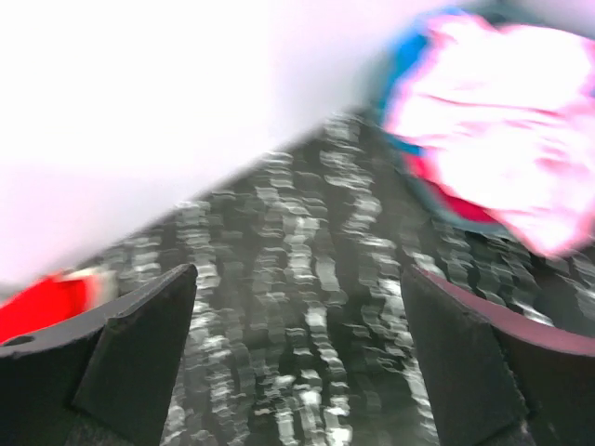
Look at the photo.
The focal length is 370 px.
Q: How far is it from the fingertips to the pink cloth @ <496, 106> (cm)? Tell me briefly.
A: The fingertips are 39.9 centimetres from the pink cloth @ <496, 106>.
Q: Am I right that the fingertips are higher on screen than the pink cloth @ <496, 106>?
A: No.
